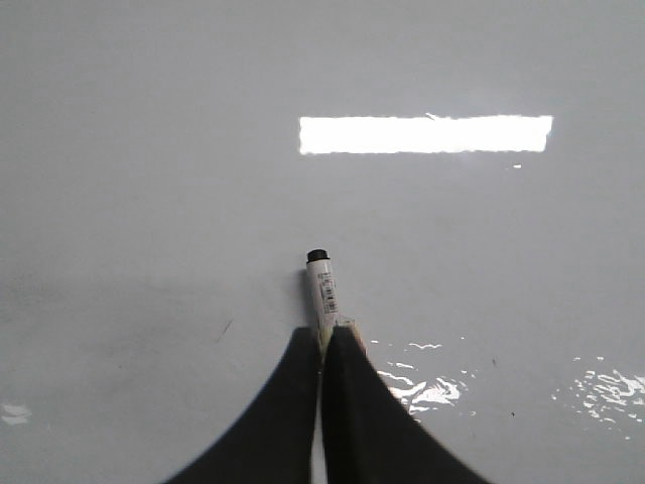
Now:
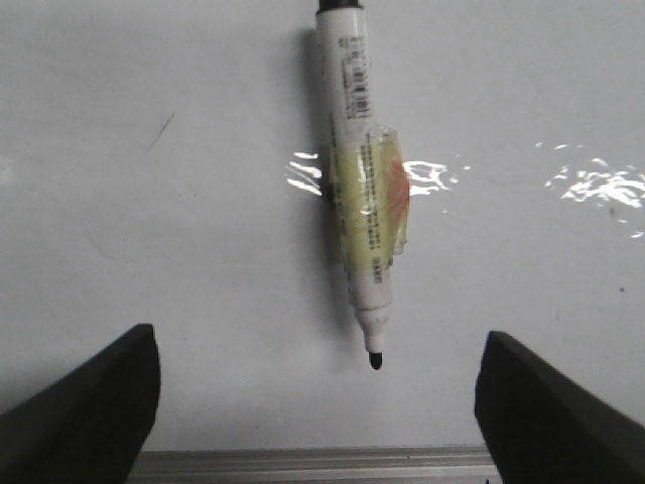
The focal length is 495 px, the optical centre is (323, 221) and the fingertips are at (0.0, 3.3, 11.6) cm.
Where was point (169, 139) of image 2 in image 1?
[229, 334]
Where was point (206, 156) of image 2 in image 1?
[249, 342]
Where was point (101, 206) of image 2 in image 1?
[189, 376]
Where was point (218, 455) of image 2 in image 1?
out of view
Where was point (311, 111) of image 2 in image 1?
[307, 313]
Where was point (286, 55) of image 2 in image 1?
[292, 284]
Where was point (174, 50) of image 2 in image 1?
[233, 286]
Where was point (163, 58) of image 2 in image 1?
[227, 291]
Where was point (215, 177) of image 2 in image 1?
[254, 354]
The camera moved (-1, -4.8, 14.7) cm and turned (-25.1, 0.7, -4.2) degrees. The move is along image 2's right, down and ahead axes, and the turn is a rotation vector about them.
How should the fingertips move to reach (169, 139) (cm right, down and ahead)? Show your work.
Same point in image 1: (229, 334)
Lens distortion: small
Without the rotation = (229, 334) rotated by (25.1, -0.7, 4.2) degrees = (223, 106)
Shift in x = 223 − 169 = 54 px
Pixels from centre = 223 − 323 = -100 px
Depth = (focal length × move right − pixels from centre × move ahead) ÷ shift = (495 × (-1) − (-100) × 14.7) ÷ 54 = (-495 − (-1470)) ÷ 54 = 975 ÷ 54 = 18.1 cm
Right of the camera = (x − centre x) × depth ÷ focal length = (169 − 323) × 18.1 ÷ 495 = -5.6 cm
Down from the camera = (y − centre y) × depth ÷ focal length = (139 − 221) × 18.1 ÷ 495 = -3.0 cm
From the fingertips = (right, down, depth) − fingertips = (-5.6, -3.0, 18.1) − (0.0, 3.3, 11.6) = (-5.6, -6.3, 6.5) cm
If I closed now, would that point be between the fingertips? no
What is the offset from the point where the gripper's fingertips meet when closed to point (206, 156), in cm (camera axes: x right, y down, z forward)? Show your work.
Same point in image 1: (249, 342)
Lens distortion: too large to triangulate
Depth by eye ≈ 18.5 cm
Right of the camera = (x − centre x) × depth ÷ focal length = (206 − 323) × 18.5 ÷ 495 = -4.4 cm
Down from the camera = (y − centre y) × depth ÷ focal length = (156 − 221) × 18.5 ÷ 495 = -2.4 cm
From the fingertips = (right, down, depth) − fingertips = (-4.4, -2.4, 18.5) − (0.0, 3.3, 11.6) = (-4.4, -5.7, 6.9) cm
If I closed now, would that point be between the fingertips? no
